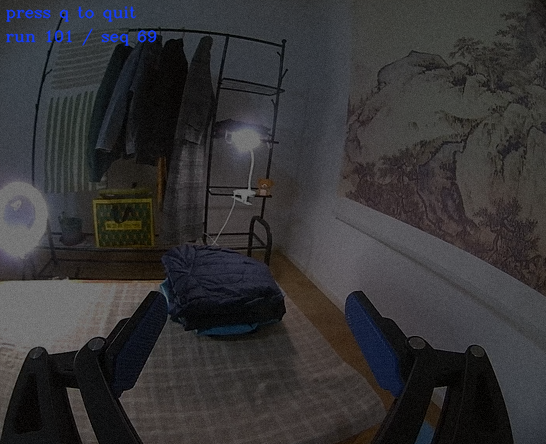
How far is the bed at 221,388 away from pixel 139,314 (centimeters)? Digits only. 45.0
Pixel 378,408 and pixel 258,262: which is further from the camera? pixel 258,262
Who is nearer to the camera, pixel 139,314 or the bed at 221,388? pixel 139,314
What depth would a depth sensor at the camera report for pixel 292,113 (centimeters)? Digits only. 173.2
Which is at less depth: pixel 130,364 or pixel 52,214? pixel 130,364
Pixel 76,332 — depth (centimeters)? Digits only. 41.5
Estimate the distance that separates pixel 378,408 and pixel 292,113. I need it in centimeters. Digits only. 185.4
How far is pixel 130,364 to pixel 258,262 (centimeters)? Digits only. 68.1
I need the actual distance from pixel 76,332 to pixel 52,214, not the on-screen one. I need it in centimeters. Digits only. 101.6
